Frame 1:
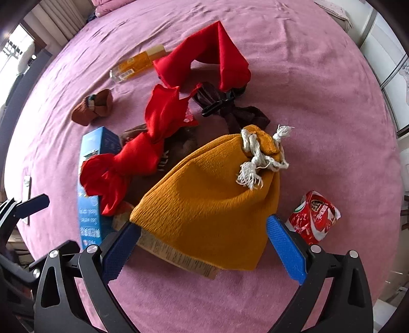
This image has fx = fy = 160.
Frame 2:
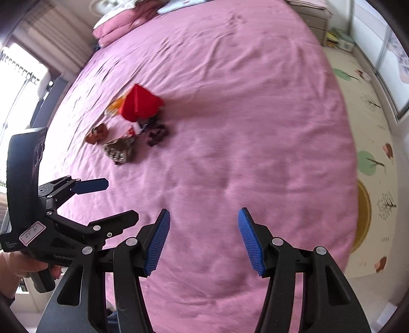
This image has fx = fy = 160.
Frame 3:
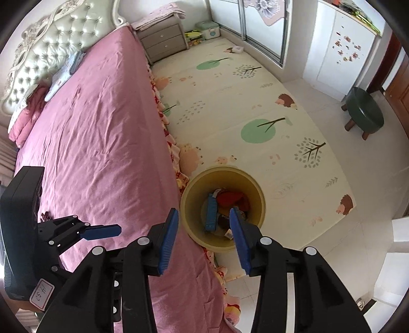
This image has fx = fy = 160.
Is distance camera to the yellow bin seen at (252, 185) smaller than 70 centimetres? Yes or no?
Yes.
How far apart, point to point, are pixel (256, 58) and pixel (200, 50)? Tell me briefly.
Straight line: 56.5 centimetres.
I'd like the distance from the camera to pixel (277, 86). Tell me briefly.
Maybe 92.0 centimetres.
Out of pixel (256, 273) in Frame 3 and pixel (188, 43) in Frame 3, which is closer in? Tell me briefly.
Pixel (256, 273) in Frame 3 is closer.
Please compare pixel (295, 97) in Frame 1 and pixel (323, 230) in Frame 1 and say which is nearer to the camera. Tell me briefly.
The nearer one is pixel (323, 230) in Frame 1.
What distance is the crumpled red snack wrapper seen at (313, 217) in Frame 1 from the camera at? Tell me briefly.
Depth: 12.4 centimetres.
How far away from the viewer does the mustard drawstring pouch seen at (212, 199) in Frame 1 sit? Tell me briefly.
It's about 10.9 centimetres away.
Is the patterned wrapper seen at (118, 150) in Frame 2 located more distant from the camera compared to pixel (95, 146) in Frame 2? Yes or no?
No.
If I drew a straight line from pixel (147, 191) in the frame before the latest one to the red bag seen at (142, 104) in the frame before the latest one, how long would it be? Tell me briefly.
Just about 18.8 centimetres.
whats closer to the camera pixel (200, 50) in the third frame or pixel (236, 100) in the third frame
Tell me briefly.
It's pixel (236, 100) in the third frame.
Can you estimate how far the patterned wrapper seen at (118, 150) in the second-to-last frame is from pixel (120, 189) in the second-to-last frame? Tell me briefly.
That's roughly 9.7 centimetres.
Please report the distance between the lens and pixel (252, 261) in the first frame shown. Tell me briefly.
Estimated at 12.8 centimetres.
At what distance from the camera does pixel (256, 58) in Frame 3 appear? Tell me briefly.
Looks like 103.8 centimetres.
